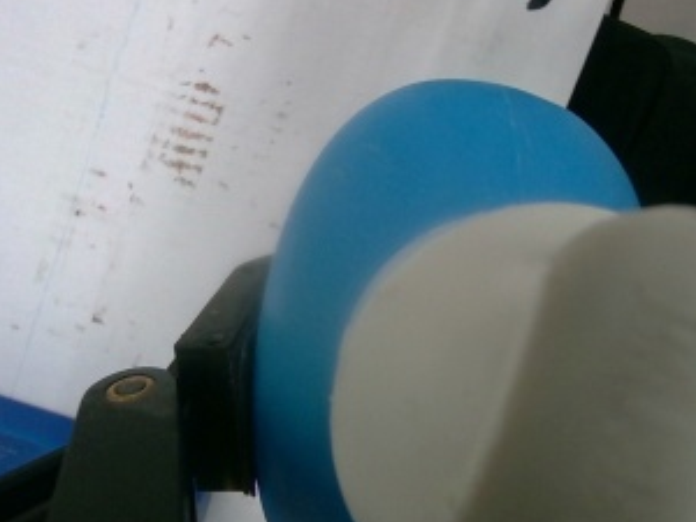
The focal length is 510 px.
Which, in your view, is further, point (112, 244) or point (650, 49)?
point (650, 49)

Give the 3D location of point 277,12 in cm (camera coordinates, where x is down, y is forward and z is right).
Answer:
(-17.0, 34.5, -4.8)

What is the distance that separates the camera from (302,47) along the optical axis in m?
0.35

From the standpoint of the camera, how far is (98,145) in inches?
14.07

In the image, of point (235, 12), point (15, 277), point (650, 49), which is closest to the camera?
point (235, 12)

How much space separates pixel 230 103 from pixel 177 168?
5.9cm

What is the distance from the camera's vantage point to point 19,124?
0.36 m

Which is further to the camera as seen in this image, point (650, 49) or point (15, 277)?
point (650, 49)

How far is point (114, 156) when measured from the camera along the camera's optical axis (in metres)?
0.36

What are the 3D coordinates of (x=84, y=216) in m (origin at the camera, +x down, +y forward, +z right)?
(-0.031, 0.363, -0.184)

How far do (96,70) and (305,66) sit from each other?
143 millimetres

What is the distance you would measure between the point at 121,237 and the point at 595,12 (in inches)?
14.51

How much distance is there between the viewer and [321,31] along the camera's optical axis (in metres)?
0.35

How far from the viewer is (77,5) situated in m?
0.35

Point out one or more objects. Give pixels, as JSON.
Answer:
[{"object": "white cap", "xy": [569, 370]}]

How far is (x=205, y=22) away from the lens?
0.35 metres

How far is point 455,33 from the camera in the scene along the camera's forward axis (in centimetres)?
34.4

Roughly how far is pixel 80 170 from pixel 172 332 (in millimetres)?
130
